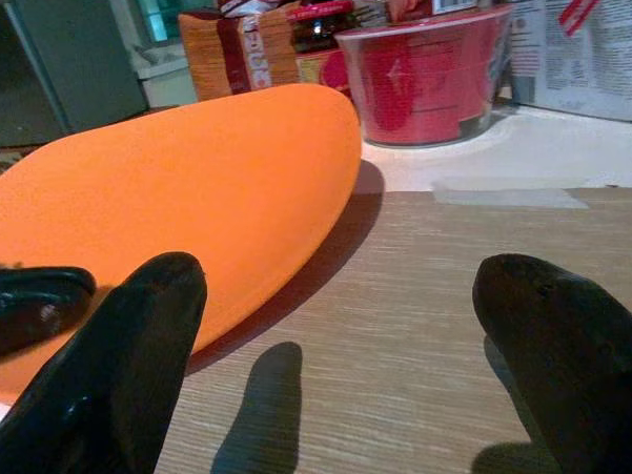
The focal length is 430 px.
what is distance of the spot at pixel (326,377) to the camera
Round it. Write numbers in words. Thirteen centimetres.
Please tell me whether the spot at pixel (35,159) or the spot at pixel (559,384) is farther from the camera. The spot at pixel (35,159).
what depth is the spot at pixel (342,15) at
Round it. Write numbers in words. Thirty-seven centimetres.
